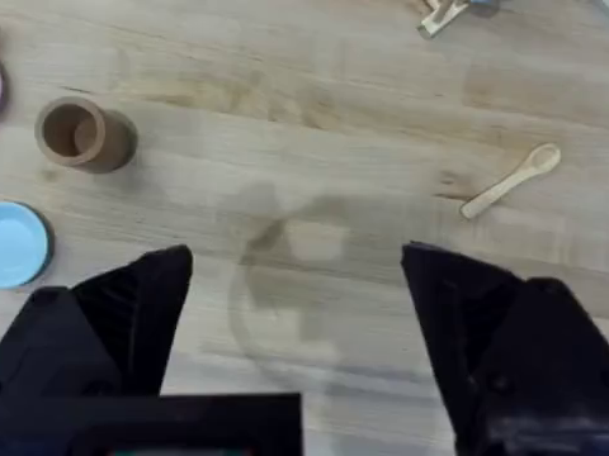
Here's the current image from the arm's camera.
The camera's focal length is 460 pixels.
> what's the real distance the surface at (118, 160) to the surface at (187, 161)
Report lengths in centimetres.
Best guess: 6.1 centimeters.
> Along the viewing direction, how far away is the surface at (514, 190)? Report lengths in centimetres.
45.1 centimeters from the camera.
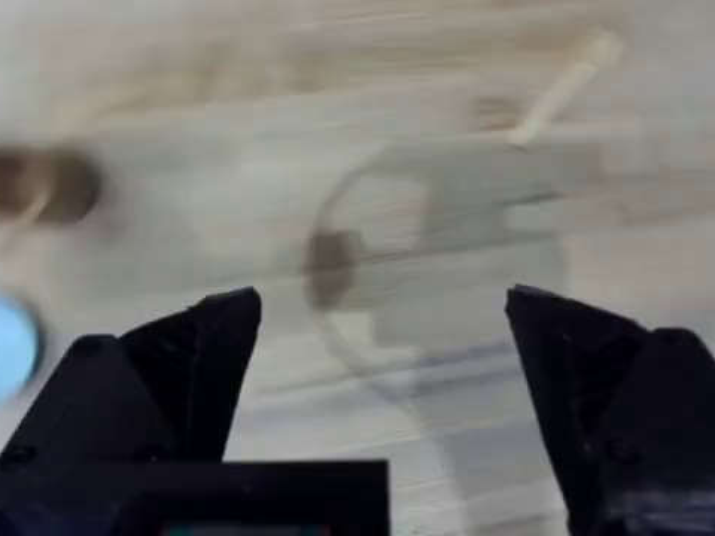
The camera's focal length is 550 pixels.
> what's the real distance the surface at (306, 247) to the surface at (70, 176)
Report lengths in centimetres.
Best guess: 17.1 centimeters.
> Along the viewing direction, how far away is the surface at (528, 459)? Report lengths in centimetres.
44.2 centimeters from the camera.
